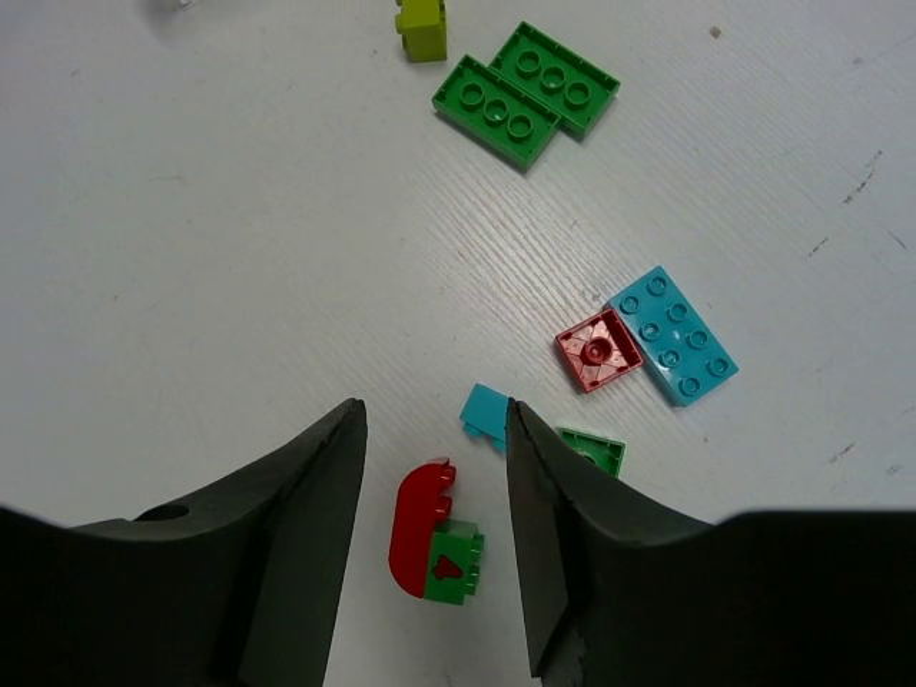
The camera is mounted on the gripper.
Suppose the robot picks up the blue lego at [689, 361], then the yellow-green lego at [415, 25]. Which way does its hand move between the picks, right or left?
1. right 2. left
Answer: 2
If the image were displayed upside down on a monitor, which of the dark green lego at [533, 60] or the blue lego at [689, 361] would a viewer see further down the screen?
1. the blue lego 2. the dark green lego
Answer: 2
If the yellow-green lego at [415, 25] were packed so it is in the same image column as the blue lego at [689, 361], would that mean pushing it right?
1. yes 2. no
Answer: 1
